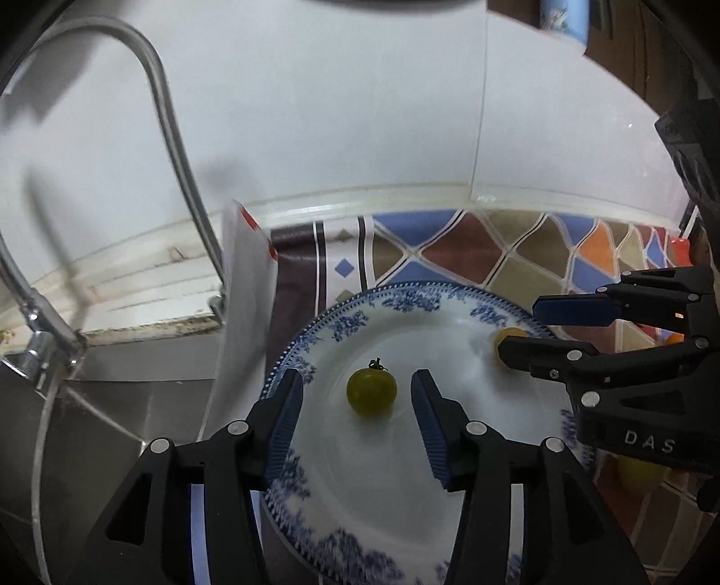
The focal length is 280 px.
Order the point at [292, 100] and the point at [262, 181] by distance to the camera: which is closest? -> The nearer to the camera, of the point at [292, 100] and the point at [262, 181], is the point at [292, 100].
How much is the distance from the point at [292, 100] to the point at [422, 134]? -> The distance from the point at [292, 100] to the point at [422, 134] is 11.3 centimeters.
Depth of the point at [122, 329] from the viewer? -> The distance from the camera to the point at [122, 329] comes out to 22.0 centimeters.
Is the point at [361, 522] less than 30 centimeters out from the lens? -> Yes
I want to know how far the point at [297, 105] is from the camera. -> From where the picture was taken, the point at [297, 105] is about 17.2 centimeters away.
